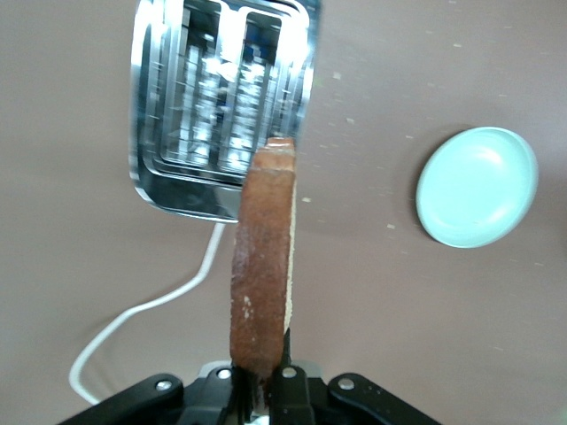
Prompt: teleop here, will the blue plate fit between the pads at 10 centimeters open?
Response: No

